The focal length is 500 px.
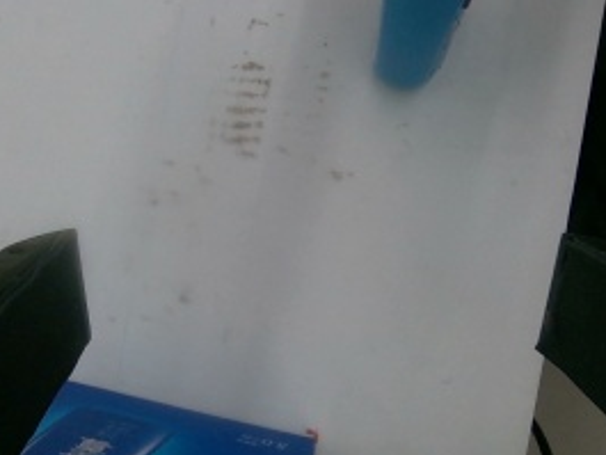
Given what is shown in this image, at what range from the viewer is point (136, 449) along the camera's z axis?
27.8 cm

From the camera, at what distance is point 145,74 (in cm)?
37.5

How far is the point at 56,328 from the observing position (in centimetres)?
7.9

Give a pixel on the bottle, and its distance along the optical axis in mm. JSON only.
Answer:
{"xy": [421, 21], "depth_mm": 259}

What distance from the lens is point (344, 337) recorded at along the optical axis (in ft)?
1.176

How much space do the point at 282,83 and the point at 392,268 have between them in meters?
0.158

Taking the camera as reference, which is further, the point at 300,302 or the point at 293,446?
the point at 300,302

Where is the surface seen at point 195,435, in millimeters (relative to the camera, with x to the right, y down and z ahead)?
(-70, 135, 316)

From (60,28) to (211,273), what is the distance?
0.750 ft

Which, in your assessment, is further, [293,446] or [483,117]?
[483,117]

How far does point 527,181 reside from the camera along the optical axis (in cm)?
36.0

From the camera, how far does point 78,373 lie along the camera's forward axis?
14.30 inches

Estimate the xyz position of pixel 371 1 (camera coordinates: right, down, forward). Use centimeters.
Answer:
(5.0, -16.6, 37.1)

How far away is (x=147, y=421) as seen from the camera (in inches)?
12.60

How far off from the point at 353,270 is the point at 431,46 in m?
0.157

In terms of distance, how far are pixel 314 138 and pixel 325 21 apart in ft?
0.288

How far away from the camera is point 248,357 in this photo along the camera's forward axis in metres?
0.360
